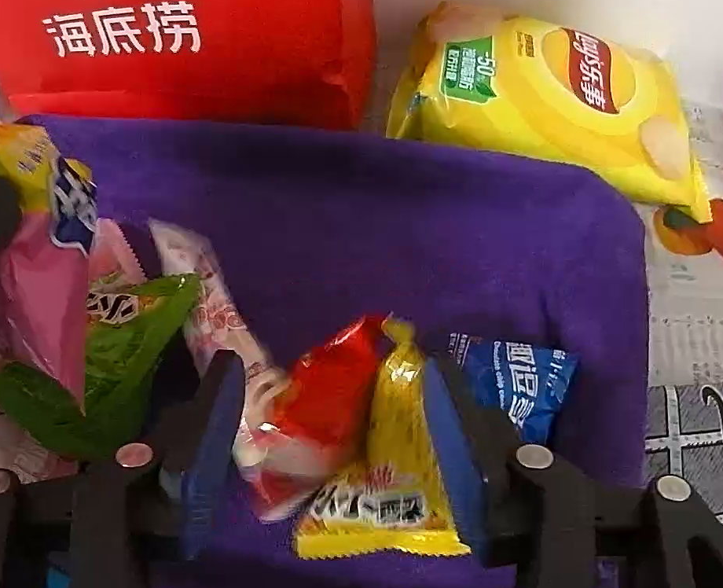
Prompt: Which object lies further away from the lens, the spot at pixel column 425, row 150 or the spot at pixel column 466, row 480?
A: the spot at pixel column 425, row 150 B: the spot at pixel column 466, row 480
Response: A: the spot at pixel column 425, row 150

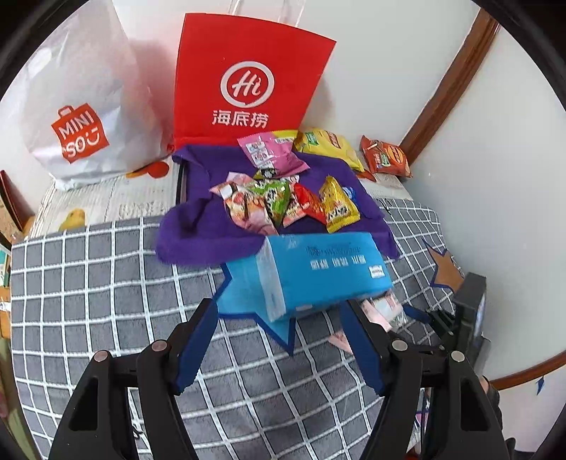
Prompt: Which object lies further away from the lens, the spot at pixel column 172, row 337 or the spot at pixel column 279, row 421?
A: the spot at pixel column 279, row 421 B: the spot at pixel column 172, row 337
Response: A: the spot at pixel column 279, row 421

